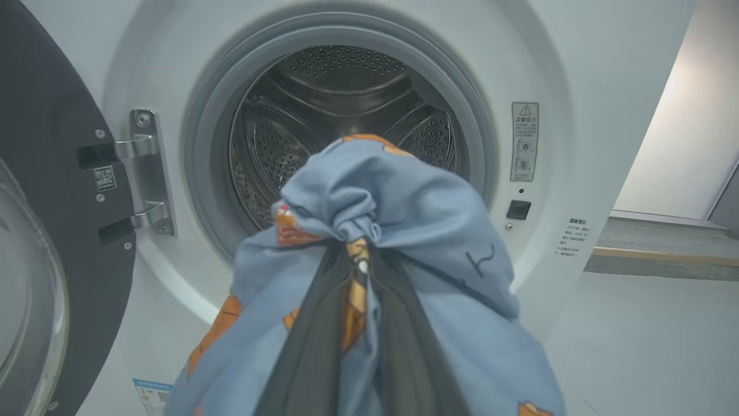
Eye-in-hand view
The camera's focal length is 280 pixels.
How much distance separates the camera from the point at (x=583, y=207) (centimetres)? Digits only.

29.4

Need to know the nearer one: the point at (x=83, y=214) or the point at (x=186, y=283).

point at (x=83, y=214)

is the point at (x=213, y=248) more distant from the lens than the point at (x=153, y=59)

Yep

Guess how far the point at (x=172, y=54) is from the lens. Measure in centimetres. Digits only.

24.3

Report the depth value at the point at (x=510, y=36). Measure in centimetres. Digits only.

24.4

